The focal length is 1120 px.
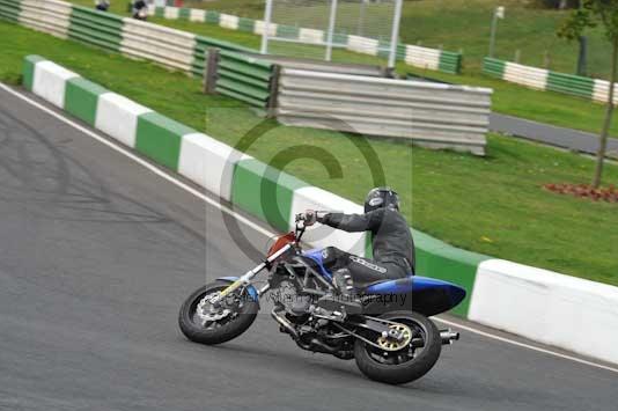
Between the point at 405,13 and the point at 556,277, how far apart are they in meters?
60.4

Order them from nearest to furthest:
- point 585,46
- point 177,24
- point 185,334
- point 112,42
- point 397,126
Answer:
point 185,334 → point 397,126 → point 112,42 → point 585,46 → point 177,24

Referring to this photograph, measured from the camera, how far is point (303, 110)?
2032 cm

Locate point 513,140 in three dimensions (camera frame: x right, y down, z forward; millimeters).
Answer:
(4474, -1419, 24523)

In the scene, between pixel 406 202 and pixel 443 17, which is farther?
pixel 443 17

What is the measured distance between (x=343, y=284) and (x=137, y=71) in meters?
19.7

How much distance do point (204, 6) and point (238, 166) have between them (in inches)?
2632

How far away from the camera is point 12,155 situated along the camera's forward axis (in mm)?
15441

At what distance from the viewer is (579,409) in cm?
788

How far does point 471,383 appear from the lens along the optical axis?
325 inches

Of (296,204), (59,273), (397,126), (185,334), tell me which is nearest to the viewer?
(185,334)

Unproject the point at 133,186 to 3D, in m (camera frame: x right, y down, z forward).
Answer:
(-2.30, -0.24, 14.67)

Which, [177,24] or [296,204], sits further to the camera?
[177,24]

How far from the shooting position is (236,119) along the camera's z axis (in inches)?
815

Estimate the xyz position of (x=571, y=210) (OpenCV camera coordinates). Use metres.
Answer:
(3.83, 0.07, 16.36)

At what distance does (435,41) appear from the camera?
6199 cm

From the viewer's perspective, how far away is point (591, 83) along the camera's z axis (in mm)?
40867

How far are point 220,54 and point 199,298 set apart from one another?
52.8 feet

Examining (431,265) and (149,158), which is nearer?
(431,265)

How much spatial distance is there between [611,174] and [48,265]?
1360cm

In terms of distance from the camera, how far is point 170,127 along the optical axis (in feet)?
54.3

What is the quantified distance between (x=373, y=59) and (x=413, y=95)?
4637mm

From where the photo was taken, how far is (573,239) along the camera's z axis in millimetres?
14076
